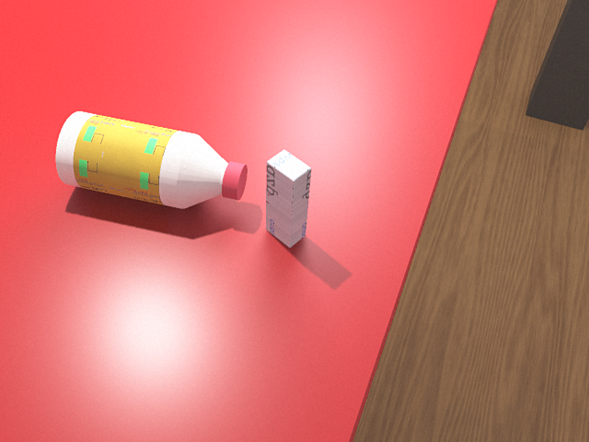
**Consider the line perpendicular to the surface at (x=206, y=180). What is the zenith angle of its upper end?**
62°

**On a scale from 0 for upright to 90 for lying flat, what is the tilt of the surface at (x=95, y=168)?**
24°

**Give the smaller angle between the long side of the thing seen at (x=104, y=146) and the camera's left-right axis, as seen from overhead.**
13°

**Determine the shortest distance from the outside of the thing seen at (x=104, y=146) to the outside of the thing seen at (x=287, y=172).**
1.0 in

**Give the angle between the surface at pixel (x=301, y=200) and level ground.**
90°

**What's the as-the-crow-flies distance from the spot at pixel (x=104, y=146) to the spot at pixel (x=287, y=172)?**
6.0 in

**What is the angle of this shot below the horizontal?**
50°

